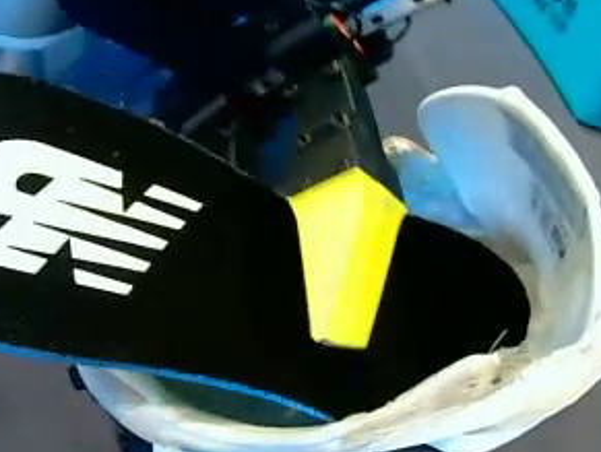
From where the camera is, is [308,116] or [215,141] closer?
[308,116]

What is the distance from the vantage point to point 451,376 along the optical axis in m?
0.100

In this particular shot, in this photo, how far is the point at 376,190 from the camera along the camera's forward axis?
4.08 inches

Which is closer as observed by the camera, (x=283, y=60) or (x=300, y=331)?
(x=300, y=331)

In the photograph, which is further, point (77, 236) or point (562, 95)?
point (562, 95)

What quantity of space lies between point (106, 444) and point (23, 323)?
0.166 m

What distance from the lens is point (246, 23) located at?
13.7cm

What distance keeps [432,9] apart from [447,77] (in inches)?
5.32

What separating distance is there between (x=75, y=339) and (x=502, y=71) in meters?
0.426

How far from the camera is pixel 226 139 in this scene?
0.143 metres

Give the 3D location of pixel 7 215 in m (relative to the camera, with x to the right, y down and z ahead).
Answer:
(-0.049, -0.004, 0.061)

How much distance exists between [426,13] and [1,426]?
1.693 ft

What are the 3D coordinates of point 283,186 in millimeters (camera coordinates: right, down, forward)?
(-4, -10, 115)

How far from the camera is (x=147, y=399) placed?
11.3cm

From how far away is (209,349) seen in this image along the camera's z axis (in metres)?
0.084

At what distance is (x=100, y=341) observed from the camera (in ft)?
0.222

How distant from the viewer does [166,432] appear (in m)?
0.114
